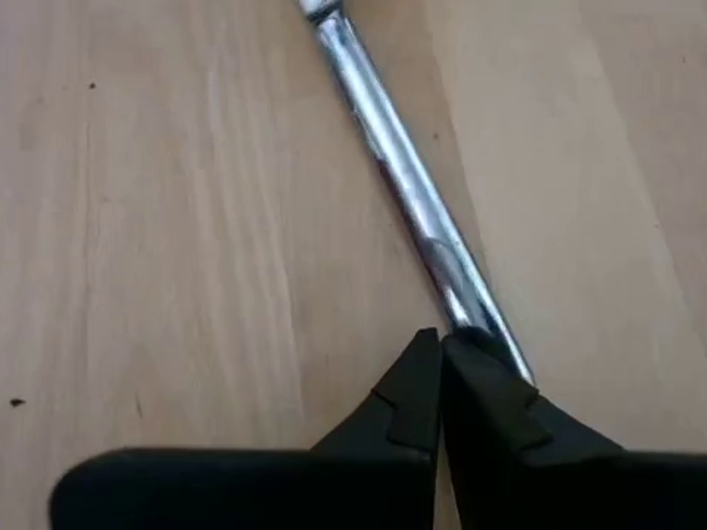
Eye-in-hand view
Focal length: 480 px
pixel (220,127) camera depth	11.8 centimetres
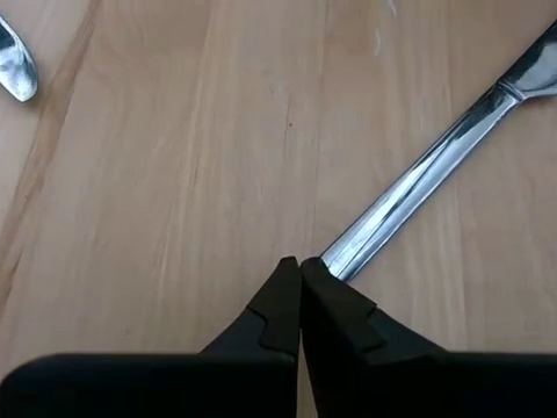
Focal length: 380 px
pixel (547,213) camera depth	11.6 centimetres
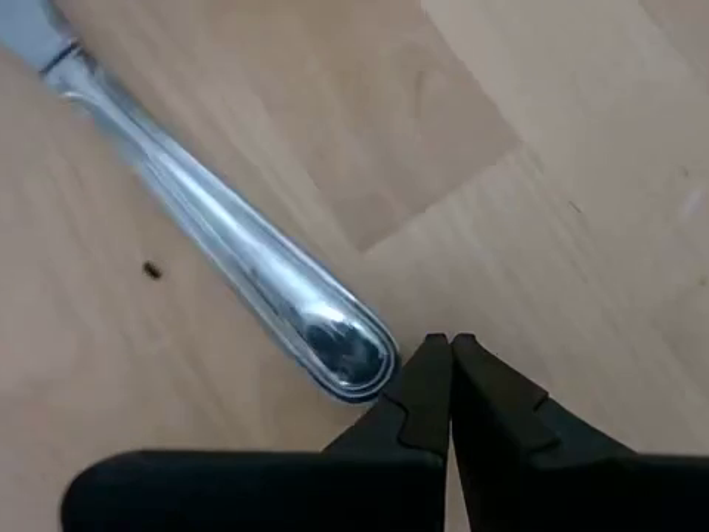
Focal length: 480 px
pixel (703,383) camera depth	10.1 centimetres
